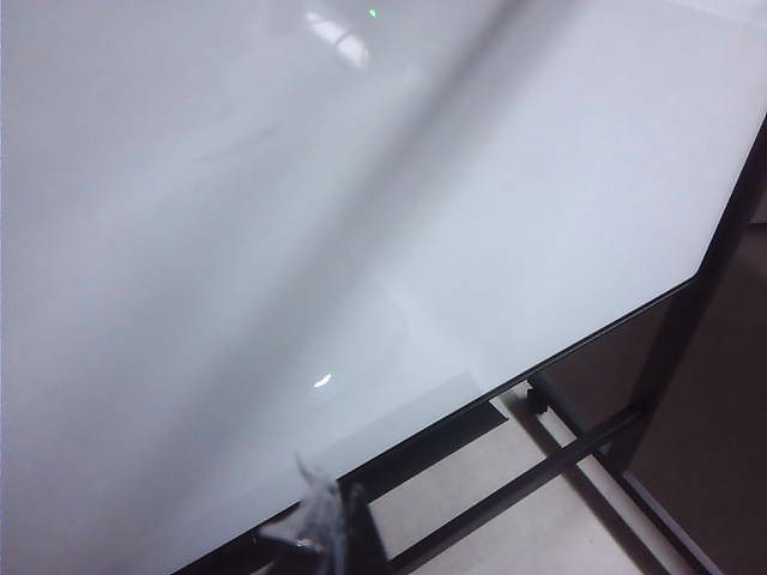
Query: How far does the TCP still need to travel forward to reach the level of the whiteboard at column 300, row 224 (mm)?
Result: 238 millimeters
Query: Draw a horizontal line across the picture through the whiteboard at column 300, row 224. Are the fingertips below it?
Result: yes
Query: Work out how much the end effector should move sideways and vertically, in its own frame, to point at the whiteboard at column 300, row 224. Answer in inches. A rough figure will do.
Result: left: 2 inches / down: 2 inches
